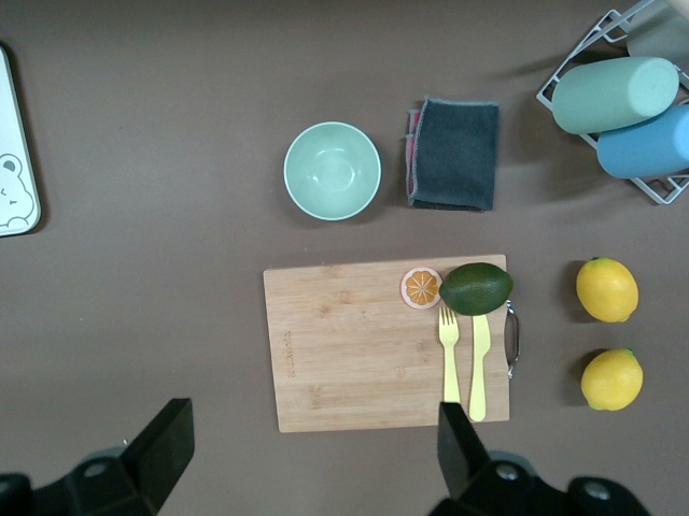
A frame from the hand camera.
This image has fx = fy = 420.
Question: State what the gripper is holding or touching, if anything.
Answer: The gripper doesn't appear to be holding anything, as its black jaws are wide apart with nothing between them.

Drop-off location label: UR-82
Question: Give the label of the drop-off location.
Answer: The drop-off location is labelled UR-82.

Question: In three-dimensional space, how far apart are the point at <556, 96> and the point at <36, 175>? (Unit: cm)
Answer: roughly 69.7 centimeters

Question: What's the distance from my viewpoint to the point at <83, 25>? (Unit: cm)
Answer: roughly 55.8 centimeters

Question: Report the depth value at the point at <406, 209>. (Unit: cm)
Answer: roughly 56.9 centimeters

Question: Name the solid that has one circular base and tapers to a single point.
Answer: That solid is a cone.

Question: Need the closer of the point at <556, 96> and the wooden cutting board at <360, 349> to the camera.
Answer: the point at <556, 96>

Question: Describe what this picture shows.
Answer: A top-down view of a grey-brown surface shows a wooden board with a dark green fruit, a citrus slice and yellow utensils, surrounded by two lemons, a green bowl, a folded cloth, a white rack with cups, and black gripper parts at the bottom edge.

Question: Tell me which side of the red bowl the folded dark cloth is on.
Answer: The bowl is actually mint green, and the folded dark cloth is to its right.

